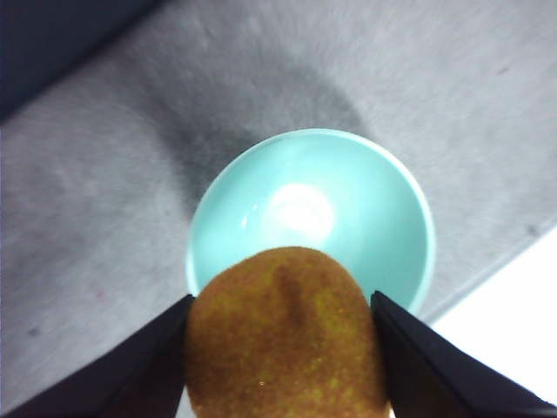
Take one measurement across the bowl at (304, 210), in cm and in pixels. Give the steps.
Real span ~ 11.5 cm
Opposite edges: (197, 208), (432, 226)
Span in pixels = sqrt((432 - 197)**2 + (226 - 208)**2) = 236 px
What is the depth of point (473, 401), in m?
0.07
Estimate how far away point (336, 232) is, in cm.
23.8
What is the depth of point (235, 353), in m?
0.09
